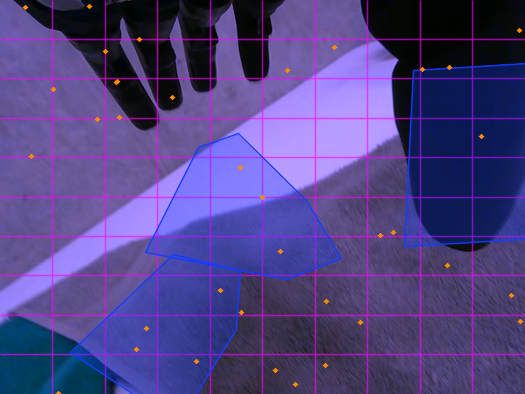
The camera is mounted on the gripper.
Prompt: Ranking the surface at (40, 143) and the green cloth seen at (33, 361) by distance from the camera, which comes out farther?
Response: the surface at (40, 143)

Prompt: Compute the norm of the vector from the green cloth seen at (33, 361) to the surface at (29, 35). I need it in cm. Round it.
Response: 46 centimeters

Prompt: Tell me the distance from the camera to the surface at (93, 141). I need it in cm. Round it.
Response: 54 centimeters

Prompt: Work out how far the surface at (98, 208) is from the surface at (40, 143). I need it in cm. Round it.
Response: 13 centimeters

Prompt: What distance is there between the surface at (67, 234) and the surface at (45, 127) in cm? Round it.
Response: 18 centimeters

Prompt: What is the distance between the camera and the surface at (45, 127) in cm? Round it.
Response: 49 centimeters

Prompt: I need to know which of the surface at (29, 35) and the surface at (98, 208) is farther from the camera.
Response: the surface at (98, 208)

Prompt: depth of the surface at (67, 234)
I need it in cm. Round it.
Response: 54 centimeters

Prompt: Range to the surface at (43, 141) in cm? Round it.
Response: 50 centimeters

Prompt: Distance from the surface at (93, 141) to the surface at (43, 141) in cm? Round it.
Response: 7 centimeters

